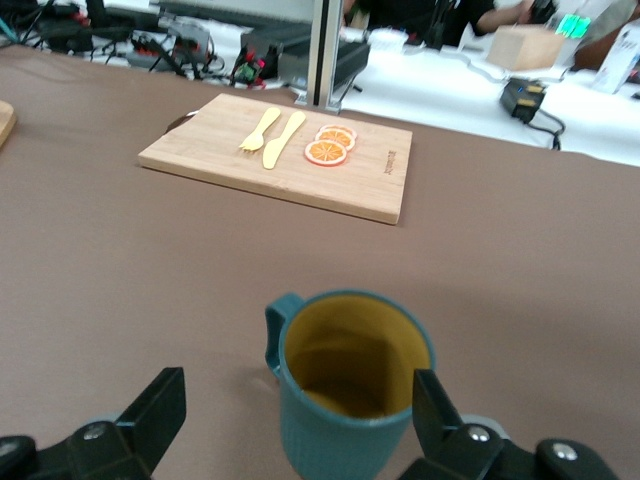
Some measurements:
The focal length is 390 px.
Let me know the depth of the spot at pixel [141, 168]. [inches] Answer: 19.0 inches
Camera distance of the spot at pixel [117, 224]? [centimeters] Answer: 39.9 centimeters
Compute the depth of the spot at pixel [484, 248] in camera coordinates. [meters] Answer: 0.431 meters
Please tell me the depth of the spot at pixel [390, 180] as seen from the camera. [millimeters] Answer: 492 millimeters
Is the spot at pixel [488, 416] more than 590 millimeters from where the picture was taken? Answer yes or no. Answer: No
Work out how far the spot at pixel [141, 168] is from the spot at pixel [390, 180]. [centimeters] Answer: 31.4 centimeters
